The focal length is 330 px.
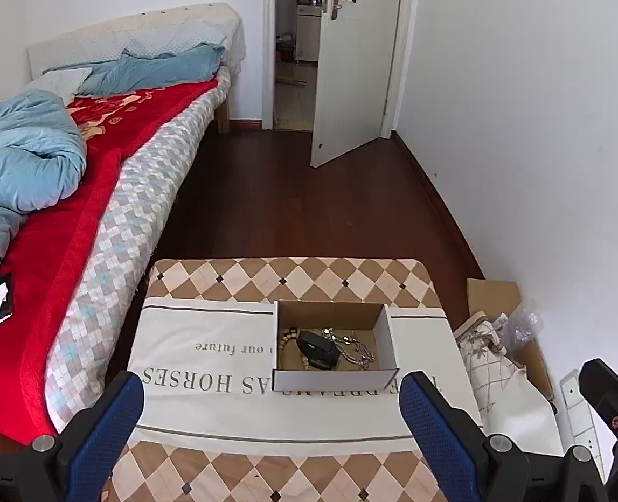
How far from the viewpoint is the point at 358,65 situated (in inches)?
67.04

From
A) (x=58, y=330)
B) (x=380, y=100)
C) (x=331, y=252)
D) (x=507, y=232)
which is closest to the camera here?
(x=58, y=330)

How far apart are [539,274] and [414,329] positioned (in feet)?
2.232

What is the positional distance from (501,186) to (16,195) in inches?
62.40

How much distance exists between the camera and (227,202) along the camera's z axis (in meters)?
1.573

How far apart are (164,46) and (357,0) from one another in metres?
1.196

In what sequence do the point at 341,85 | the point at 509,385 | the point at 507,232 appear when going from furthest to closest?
the point at 341,85 → the point at 507,232 → the point at 509,385

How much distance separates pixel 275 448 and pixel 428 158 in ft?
5.951

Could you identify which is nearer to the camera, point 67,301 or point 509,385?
point 67,301

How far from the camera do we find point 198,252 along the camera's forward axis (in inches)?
51.35

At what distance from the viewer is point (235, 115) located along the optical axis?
2.198m

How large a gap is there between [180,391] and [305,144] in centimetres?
194.4

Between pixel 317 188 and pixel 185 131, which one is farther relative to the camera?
pixel 317 188

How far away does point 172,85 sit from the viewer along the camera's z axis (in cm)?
150.8

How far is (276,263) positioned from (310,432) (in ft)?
1.123

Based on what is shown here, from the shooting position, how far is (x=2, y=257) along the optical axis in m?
0.509

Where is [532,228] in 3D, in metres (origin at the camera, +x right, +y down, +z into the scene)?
(0.786, -0.094, 0.965)

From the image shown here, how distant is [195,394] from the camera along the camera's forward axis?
44.4 centimetres

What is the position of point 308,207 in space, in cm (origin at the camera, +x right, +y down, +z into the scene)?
(-0.1, -21.4, 160.8)

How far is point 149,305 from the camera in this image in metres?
0.553

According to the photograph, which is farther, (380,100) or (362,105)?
(380,100)

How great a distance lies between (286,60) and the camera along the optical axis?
13.759 feet

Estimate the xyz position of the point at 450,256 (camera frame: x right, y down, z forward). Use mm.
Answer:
(668, 16, 1464)
